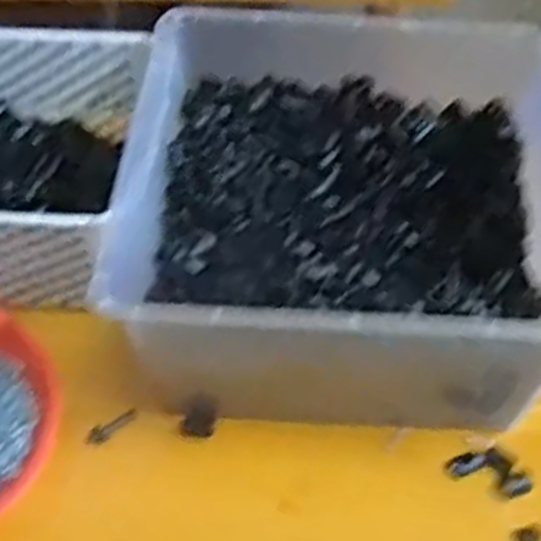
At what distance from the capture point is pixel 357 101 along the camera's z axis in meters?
0.726

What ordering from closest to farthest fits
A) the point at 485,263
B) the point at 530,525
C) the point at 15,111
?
the point at 530,525 → the point at 485,263 → the point at 15,111

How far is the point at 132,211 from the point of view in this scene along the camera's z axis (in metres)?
0.596

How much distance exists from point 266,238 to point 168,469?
17.5 cm

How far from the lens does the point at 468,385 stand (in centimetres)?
59.4

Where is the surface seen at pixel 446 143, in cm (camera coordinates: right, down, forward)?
(13.9, -10.0, 71.7)

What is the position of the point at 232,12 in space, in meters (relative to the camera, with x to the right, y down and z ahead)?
(-0.029, -0.198, 0.705)

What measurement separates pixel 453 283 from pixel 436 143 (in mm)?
144

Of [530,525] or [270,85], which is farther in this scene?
[270,85]

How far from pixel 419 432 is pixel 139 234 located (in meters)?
0.230

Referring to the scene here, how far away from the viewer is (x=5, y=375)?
631mm

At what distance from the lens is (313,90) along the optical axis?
28.52 inches

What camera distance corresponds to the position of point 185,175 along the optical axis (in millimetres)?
674

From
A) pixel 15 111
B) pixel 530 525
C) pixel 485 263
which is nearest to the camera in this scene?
pixel 530 525

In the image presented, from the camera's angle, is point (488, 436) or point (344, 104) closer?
point (488, 436)

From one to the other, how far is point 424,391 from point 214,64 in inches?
12.14

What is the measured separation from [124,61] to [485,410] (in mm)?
392

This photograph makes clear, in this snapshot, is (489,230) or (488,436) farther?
(489,230)

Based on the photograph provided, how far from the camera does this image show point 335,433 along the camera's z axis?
62.1 centimetres

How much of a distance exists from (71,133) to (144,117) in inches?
5.83

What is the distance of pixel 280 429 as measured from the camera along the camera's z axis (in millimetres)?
622

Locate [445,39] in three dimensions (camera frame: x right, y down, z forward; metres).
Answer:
(0.136, -0.179, 0.704)

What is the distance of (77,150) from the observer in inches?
29.46
